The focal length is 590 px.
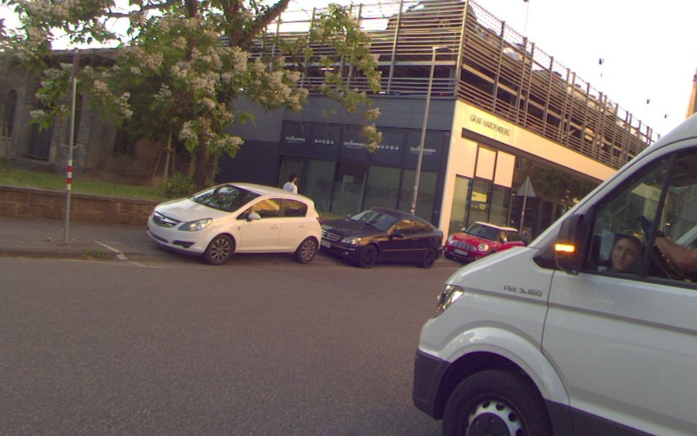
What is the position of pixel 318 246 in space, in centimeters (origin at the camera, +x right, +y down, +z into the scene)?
(-66, 63, 1392)

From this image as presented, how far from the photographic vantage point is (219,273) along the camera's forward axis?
36.3 feet

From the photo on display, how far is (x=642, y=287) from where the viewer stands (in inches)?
111

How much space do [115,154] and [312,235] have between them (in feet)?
76.6

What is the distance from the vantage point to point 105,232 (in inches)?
515

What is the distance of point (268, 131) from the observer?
95.4ft

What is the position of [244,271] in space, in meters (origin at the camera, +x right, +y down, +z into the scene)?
(-1.95, 0.98, 11.53)

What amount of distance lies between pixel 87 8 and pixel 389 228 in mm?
8488

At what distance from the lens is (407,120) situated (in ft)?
79.0

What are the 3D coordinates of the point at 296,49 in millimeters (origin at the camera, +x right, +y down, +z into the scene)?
(-1450, -4630, 16925)

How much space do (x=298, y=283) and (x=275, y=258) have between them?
312cm

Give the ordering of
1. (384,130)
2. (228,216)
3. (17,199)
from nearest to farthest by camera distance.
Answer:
(228,216) < (17,199) < (384,130)

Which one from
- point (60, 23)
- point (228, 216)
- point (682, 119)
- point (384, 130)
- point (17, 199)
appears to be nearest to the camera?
point (682, 119)

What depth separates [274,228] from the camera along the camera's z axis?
1268 cm

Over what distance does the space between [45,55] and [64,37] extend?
0.71 m

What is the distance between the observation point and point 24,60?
1011 centimetres

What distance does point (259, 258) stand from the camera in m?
13.3

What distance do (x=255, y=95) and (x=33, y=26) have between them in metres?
4.02

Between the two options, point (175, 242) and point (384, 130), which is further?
point (384, 130)

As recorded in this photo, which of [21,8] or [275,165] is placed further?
[275,165]

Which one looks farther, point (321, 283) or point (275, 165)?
point (275, 165)

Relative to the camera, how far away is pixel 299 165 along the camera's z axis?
30.9 metres

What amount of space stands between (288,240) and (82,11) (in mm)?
5656
